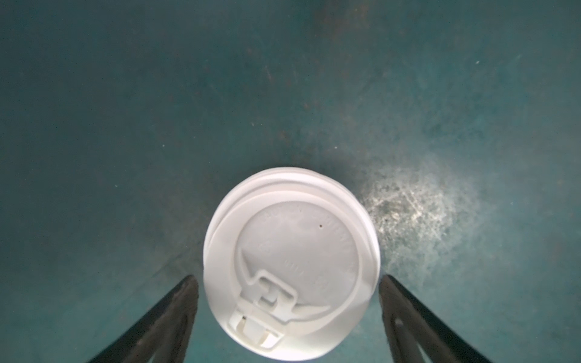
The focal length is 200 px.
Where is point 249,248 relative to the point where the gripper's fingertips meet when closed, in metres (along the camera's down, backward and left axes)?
(-0.021, 0.005, 0.017)

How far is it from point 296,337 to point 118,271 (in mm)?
109

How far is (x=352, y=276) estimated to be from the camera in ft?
0.292

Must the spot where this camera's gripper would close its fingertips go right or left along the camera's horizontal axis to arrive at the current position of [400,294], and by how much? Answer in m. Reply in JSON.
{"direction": "right", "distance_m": 0.045}

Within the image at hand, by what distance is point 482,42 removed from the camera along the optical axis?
0.287ft

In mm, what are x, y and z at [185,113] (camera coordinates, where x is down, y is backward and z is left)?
(-29, -102, 51)

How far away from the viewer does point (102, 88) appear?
0.103 metres

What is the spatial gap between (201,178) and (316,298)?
7.8cm

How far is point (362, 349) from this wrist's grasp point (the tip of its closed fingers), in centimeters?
6.5

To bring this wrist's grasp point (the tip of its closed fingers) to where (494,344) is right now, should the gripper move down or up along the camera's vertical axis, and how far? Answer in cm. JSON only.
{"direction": "down", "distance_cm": 3.6}

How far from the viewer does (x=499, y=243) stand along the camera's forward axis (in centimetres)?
10.2

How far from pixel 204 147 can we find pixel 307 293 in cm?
8.2

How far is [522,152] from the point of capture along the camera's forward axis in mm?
94

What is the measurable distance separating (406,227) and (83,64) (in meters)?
0.180

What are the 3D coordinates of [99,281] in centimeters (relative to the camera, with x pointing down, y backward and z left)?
(5.9, -12.2, 11.4)

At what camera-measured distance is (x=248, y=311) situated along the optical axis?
9.0 cm

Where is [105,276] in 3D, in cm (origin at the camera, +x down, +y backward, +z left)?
(5.6, -12.2, 10.9)

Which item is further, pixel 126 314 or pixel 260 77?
pixel 126 314

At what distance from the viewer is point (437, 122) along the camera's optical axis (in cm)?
9.4

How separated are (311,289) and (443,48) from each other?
11.5cm

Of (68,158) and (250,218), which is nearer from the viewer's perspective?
(250,218)

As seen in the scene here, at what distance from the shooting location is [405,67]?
91 mm

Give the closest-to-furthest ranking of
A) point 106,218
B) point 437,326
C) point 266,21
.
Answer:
point 437,326 → point 266,21 → point 106,218

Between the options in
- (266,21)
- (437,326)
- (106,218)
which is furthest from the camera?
(106,218)

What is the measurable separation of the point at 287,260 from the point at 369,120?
71 mm

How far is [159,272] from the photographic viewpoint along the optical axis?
0.118m

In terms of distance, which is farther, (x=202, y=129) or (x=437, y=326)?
(x=202, y=129)
